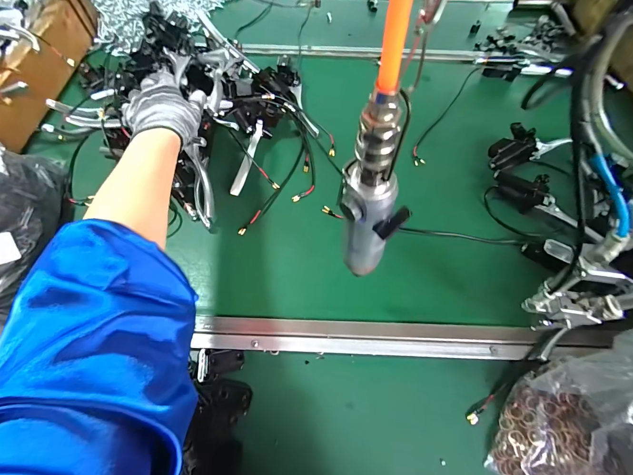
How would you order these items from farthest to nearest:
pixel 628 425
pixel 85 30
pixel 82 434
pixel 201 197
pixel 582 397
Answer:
pixel 85 30
pixel 201 197
pixel 582 397
pixel 628 425
pixel 82 434

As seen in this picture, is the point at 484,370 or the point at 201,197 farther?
the point at 201,197

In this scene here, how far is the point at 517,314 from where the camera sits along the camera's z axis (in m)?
0.394

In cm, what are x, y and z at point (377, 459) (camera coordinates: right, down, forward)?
(6.9, 24.9, 35.5)

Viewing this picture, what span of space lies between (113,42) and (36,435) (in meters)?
0.851

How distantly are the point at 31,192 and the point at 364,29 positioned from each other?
81.4 centimetres

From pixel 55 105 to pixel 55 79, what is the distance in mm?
245

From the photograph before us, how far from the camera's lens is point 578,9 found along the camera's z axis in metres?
0.818

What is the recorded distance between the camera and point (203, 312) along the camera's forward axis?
437mm

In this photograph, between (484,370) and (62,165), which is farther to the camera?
(62,165)

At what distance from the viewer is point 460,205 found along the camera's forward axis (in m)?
0.532

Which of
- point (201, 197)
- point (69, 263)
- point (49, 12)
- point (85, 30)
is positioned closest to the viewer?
point (69, 263)

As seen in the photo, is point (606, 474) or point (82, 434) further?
point (606, 474)

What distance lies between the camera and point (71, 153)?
567 millimetres

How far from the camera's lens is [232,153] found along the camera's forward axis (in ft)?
1.763

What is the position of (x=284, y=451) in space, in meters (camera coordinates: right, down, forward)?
(-0.036, 0.242, 0.357)

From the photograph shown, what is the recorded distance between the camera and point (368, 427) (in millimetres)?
370

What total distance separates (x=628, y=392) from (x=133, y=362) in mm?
444

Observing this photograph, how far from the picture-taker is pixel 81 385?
0.551 ft

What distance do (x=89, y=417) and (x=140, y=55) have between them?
1.802 feet

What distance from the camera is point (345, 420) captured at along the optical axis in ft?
1.216

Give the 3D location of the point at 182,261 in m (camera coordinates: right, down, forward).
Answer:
(-0.196, 0.035, 0.462)

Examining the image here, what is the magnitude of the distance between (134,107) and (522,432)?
59.3cm
